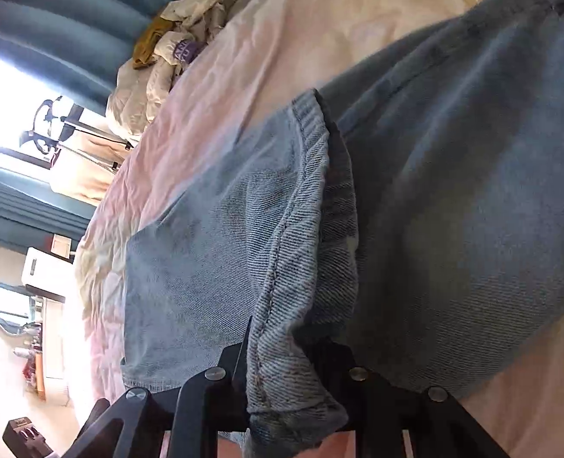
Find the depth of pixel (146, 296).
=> 9.8in.
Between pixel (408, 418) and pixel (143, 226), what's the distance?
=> 17.5in.
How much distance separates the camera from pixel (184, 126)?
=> 15.1in.
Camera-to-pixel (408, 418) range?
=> 2.2in.
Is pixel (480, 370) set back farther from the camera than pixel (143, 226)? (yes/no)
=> No.
